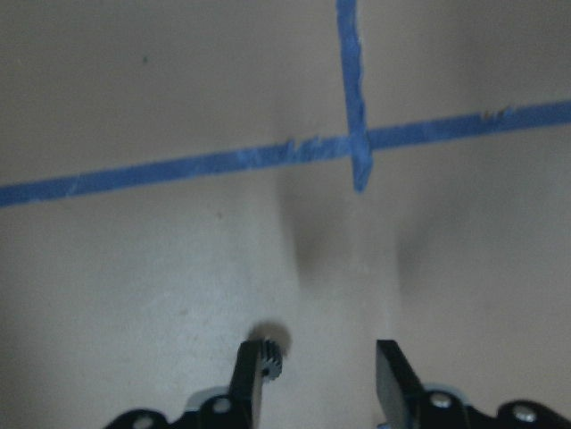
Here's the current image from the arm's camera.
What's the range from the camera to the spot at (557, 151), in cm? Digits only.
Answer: 20.0
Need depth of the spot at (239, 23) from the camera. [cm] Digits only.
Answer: 20.1
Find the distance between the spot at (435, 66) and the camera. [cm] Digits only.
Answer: 19.8
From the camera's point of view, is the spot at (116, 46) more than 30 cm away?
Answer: no
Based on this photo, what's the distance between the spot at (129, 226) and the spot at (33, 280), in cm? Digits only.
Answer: 6.3
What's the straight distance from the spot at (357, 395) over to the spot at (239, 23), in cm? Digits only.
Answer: 20.0
